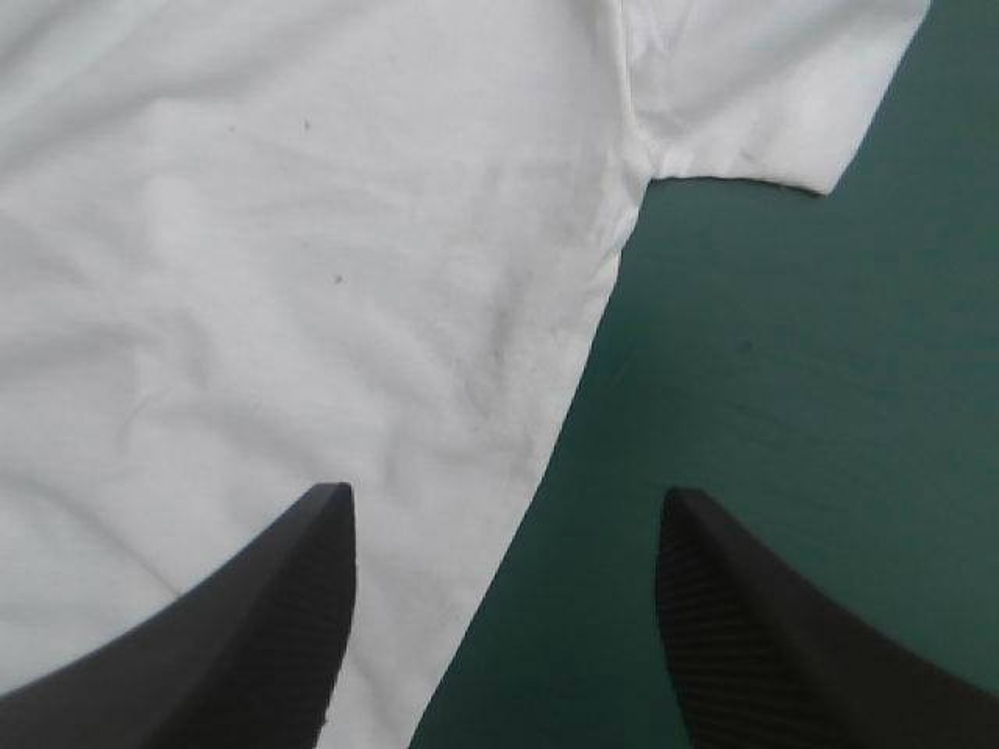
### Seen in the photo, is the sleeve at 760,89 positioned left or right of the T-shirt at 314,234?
Right.

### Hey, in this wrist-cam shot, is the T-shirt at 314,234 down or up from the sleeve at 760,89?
Down.

